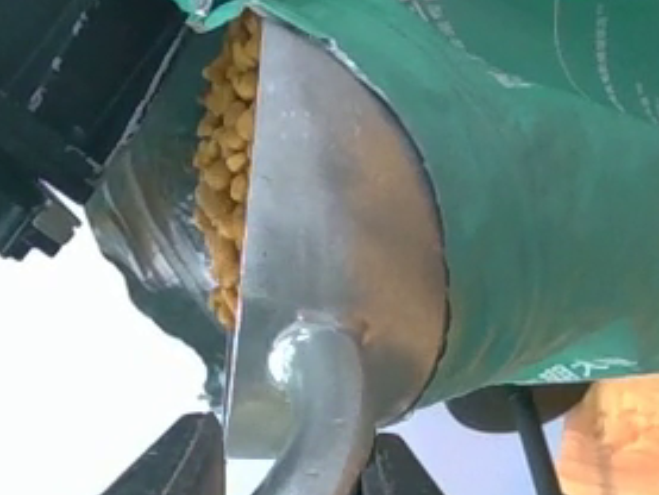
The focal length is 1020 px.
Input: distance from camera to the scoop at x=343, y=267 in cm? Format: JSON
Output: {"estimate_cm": 15.9}
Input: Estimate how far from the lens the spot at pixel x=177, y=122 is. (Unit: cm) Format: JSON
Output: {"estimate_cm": 24.4}
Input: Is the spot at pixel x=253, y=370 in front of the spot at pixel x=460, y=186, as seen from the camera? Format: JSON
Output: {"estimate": true}
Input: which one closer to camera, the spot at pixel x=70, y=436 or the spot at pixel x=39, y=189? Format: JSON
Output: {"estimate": "spot at pixel x=39, y=189"}
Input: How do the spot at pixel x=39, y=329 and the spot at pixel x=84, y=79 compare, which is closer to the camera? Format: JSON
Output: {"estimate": "spot at pixel x=84, y=79"}
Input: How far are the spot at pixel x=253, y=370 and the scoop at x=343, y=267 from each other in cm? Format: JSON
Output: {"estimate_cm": 2.2}
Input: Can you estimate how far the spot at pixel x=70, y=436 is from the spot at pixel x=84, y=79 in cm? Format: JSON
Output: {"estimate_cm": 59.8}
